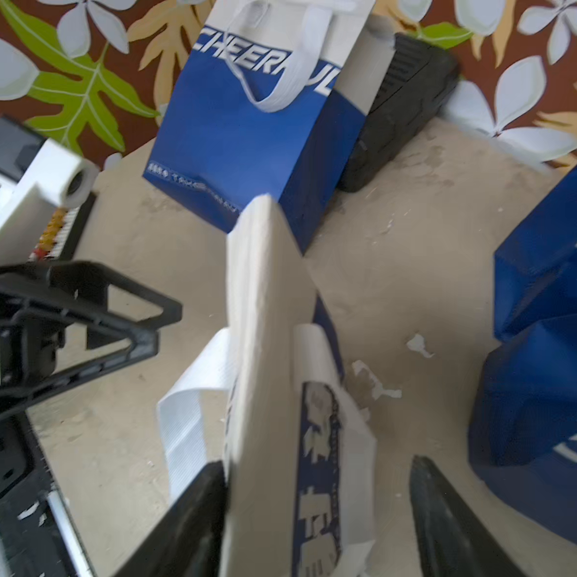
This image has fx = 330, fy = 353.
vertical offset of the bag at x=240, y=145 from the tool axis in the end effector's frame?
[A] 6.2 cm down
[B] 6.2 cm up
B
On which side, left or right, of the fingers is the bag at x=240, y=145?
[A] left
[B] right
A
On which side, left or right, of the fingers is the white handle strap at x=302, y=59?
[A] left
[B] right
A
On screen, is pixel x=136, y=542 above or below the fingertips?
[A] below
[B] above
A
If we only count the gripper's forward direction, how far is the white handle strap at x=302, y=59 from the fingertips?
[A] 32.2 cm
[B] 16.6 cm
A
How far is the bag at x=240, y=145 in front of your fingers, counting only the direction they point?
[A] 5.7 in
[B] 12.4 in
B
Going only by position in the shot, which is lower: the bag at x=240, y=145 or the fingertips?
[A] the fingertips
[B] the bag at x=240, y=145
A
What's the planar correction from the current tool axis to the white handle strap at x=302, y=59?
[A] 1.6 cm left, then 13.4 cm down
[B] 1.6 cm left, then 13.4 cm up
B
